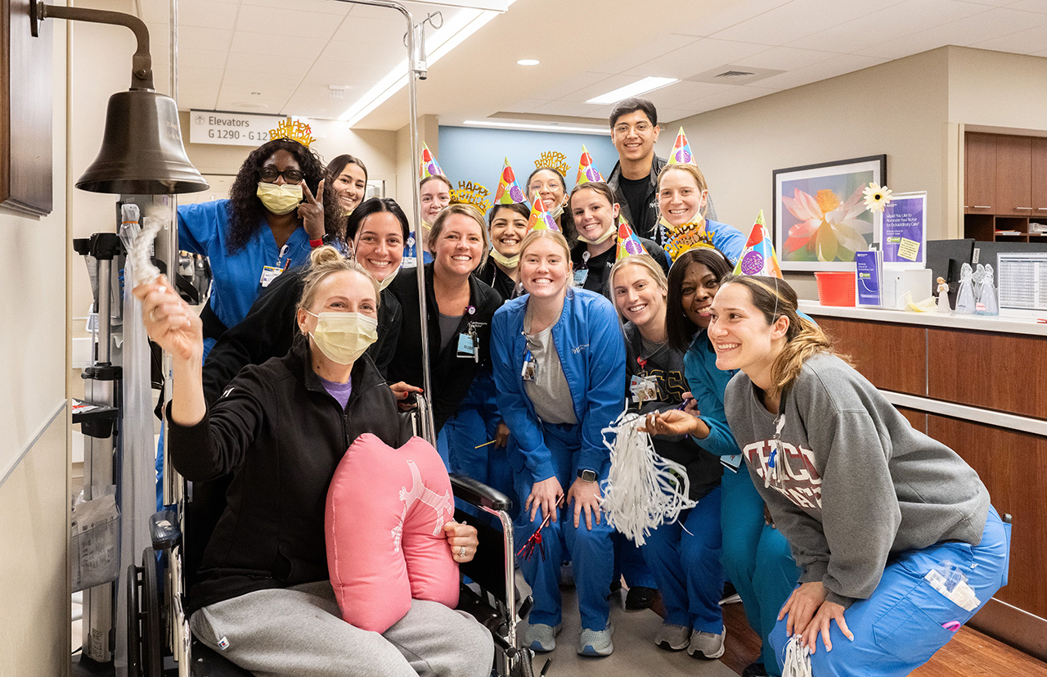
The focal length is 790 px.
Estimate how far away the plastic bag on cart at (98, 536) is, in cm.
208.0
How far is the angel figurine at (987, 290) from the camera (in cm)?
318.6
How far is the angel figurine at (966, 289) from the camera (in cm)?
330.3
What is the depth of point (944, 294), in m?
3.451
